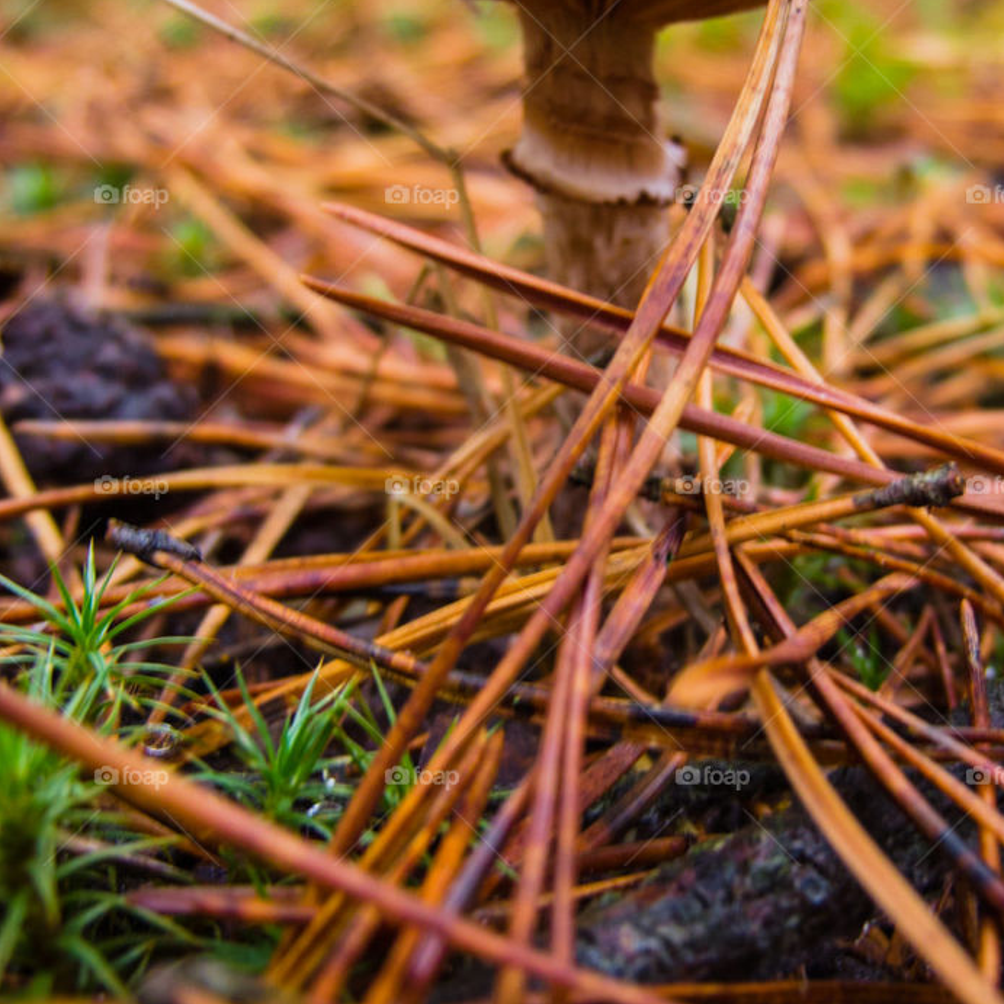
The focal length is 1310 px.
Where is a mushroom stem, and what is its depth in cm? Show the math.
Location: (594, 151)
Opposite edges: (576, 18), (616, 301)
Span in pixels = sqrt((616 - 576)^2 + (301 - 18)^2) = 286 px
Real span: about 1.8 cm
Depth = focal length * real span / span in pixels = 1310 * 1.8 / 286 = 8.2 cm
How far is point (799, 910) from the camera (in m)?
0.056
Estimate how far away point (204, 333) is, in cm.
10.6
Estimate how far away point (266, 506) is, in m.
0.084
